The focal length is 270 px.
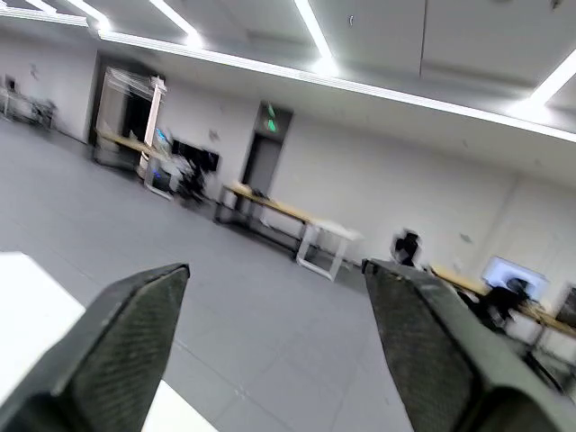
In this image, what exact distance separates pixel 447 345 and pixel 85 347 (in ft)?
0.25

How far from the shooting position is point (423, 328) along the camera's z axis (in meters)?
0.07

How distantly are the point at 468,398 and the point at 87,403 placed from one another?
7.4cm

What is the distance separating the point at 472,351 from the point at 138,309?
0.08 meters

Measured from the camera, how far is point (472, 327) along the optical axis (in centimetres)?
6.0

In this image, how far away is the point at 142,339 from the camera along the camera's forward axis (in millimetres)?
71

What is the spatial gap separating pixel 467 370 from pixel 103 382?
0.07 metres

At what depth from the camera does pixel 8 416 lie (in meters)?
0.04

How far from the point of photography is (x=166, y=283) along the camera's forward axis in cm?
8.4

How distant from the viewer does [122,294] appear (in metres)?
0.07

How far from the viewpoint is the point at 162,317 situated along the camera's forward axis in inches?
3.21

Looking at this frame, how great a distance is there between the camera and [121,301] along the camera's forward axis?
6.6 cm

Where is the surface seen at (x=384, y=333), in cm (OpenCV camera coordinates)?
(3.1, 2.9, 8.4)

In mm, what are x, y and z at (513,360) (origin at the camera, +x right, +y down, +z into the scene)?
(46, 24, 54)

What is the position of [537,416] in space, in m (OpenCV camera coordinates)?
(0.043, 0.029, 0.045)

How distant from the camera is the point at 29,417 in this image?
0.04 meters
